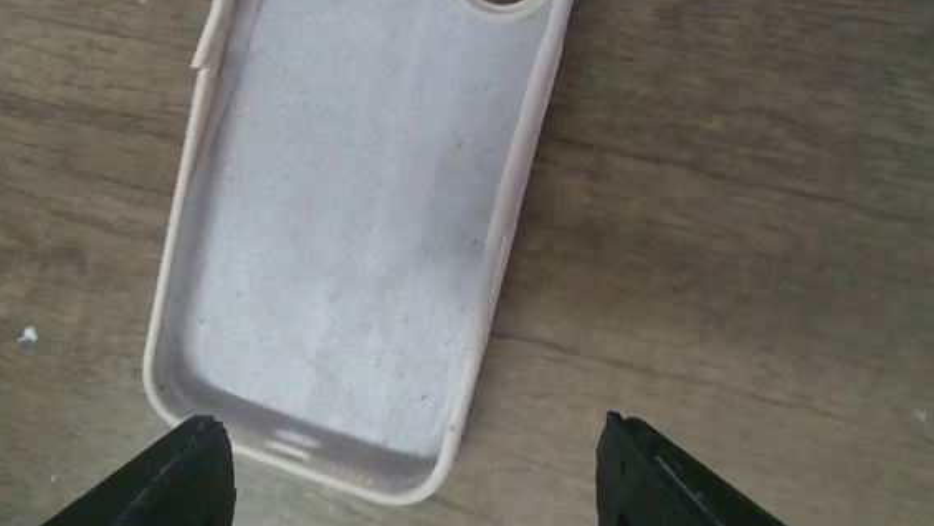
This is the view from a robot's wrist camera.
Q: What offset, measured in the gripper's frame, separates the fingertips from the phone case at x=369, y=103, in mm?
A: 11 mm left, 35 mm up and 71 mm forward
